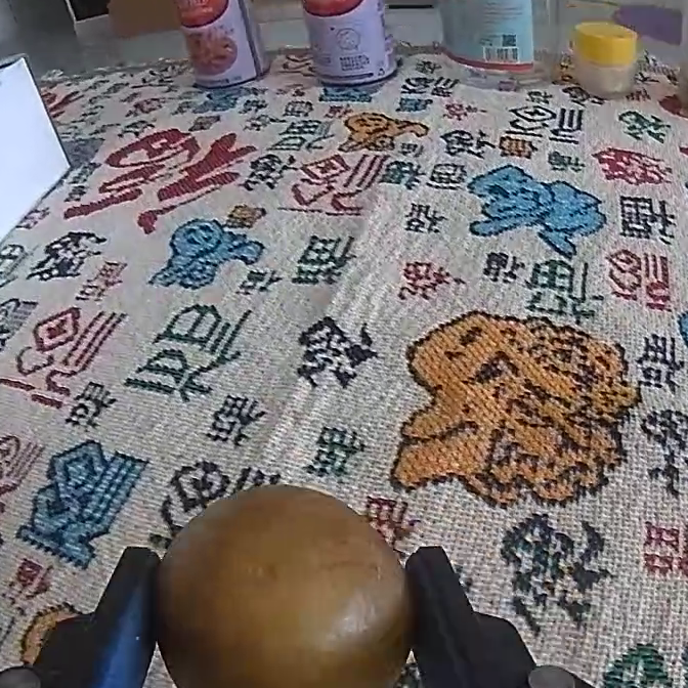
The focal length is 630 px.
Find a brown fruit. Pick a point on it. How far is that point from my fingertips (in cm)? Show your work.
Where the fingertips would meet: pixel (284, 575), depth: about 12.9 cm
Brown fruit: pixel (284, 614), depth: about 9.2 cm
Ahead = object depth - fingertip depth = 9.2 - 12.9 = -3.7 cm
Right of the fingertips: about 0.0 cm
Down from the fingertips: about -0.4 cm
Distance = sqrt(ahead^2 + right^2 + down^2) = sqrt((-3.7)^2 + 0.0^2 + (-0.4)^2) = 3.7 cm
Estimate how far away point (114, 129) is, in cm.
47.2
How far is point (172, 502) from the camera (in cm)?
22.6
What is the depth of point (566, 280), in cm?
25.6
